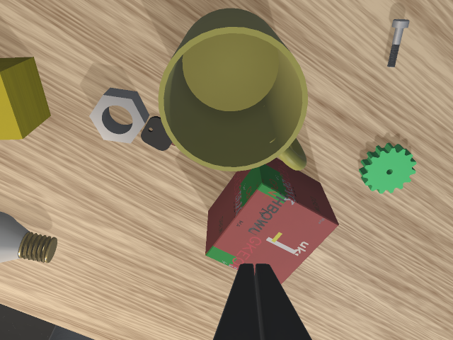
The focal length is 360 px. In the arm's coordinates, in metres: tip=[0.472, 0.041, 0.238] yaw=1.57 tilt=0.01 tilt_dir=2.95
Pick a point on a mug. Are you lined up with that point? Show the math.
Mug: pixel (234, 94)
Spot straight below the gripper: (236, 92)
Offset right in the picture ~ -0.002 m
Offset up in the picture ~ -0.002 m
Picture right, in the arm's axes = (cos(yaw), sin(yaw)) = (cos(1.57), sin(1.57)) = (0.001, 1.000)
Picture up, in the arm's axes = (-sin(yaw), cos(yaw)) = (-1.000, 0.001)
Move = offset right * picture right + offset up * picture up = -0.002 * (0.001, 1.000) + (-0.002) * (-1.000, 0.001) = (0.002, -0.002) m
Target = tip + move = (0.472, 0.041) + (0.002, -0.002) = (0.474, 0.039) m
Distance to move = sqrt(0.002**2 + (-0.002)**2) = 0.003 m
Lined up (within 0.02 m)? 0.003 < 0.02, so yes
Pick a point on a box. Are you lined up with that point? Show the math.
Box: pixel (269, 219)
Spot straight below the gripper: (236, 92)
Offset right in the picture ~ 0.026 m
Offset up in the picture ~ -0.082 m
Picture right, in the arm's axes = (cos(yaw), sin(yaw)) = (cos(1.57), sin(1.57)) = (0.001, 1.000)
Picture up, in the arm's axes = (-sin(yaw), cos(yaw)) = (-1.000, 0.001)
Move = offset right * picture right + offset up * picture up = 0.026 * (0.001, 1.000) + (-0.082) * (-1.000, 0.001) = (0.082, 0.026) m
Target = tip + move = (0.472, 0.041) + (0.082, 0.026) = (0.554, 0.067) m
Distance to move = sqrt(0.082**2 + 0.026**2) = 0.086 m
Lined up (within 0.02 m)? 0.086 >= 0.02, so no
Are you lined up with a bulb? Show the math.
Bulb: pixel (23, 242)
Spot straight below the gripper: (236, 92)
Offset right in the picture ~ -0.196 m
Offset up in the picture ~ -0.137 m
Picture right, in the arm's axes = (cos(yaw), sin(yaw)) = (cos(1.57), sin(1.57)) = (0.001, 1.000)
Picture up, in the arm's axes = (-sin(yaw), cos(yaw)) = (-1.000, 0.001)
Move = offset right * picture right + offset up * picture up = -0.196 * (0.001, 1.000) + (-0.137) * (-1.000, 0.001) = (0.137, -0.196) m
Target = tip + move = (0.472, 0.041) + (0.137, -0.196) = (0.609, -0.155) m
Distance to move = sqrt(0.137**2 + (-0.196)**2) = 0.239 m
Lined up (within 0.02 m)? 0.239 >= 0.02, so no
